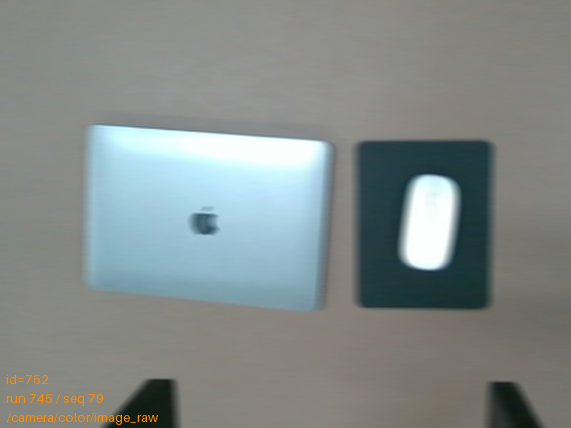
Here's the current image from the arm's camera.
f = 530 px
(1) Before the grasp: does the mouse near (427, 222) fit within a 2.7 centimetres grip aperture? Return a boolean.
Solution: False
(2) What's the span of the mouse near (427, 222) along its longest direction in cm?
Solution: 11.2
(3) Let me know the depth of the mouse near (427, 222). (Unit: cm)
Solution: 63.0
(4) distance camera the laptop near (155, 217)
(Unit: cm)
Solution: 66.6
